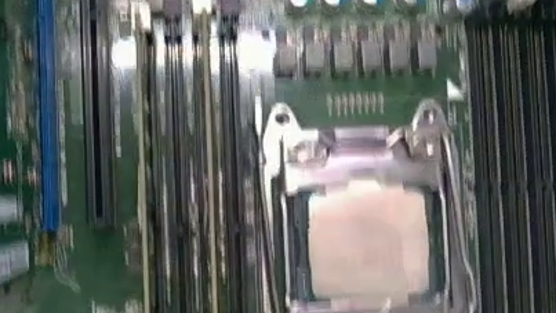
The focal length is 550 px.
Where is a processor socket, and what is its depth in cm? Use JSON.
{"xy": [366, 275], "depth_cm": 19.6}
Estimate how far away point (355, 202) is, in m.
0.20
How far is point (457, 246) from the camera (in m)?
0.20
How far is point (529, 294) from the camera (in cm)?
20.3
